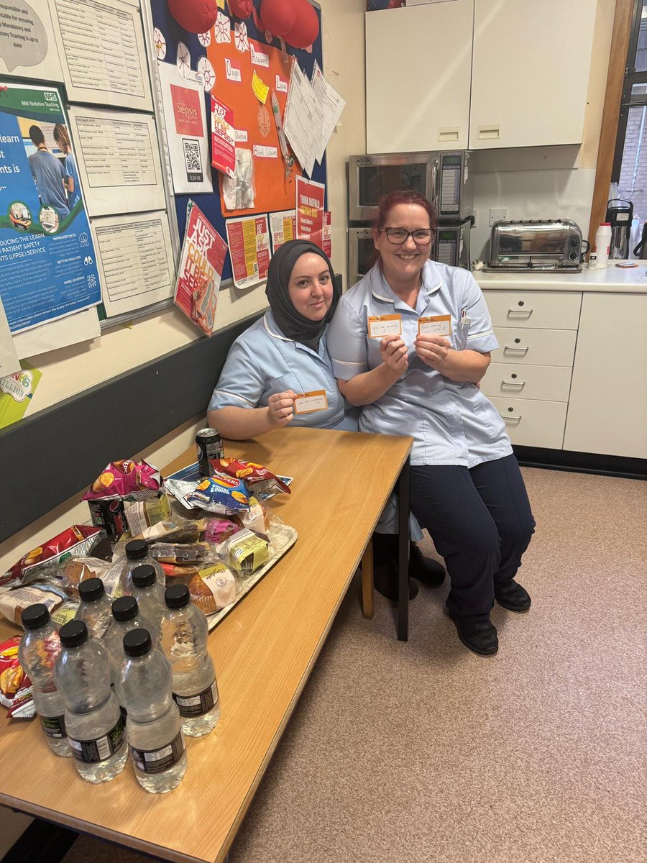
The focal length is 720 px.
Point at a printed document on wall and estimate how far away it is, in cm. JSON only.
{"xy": [185, 130], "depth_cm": 166.4}
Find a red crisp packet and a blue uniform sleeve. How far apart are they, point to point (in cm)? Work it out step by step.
Red crisp packet: pixel (124, 480), depth ≈ 130.3 cm
Blue uniform sleeve: pixel (346, 342), depth ≈ 179.9 cm
Gap in the image plane ≈ 51.9 cm
Depth gap = 179.9 - 130.3 = 49.6 cm
Distance = √(gap in the image plane² + depth gap²) = √(51.9² + 49.6²) = 71.8 cm
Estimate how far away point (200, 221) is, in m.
1.744
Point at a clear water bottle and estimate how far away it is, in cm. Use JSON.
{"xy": [152, 715], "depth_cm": 91.9}
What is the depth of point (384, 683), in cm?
178.7
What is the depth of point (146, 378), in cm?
156.6
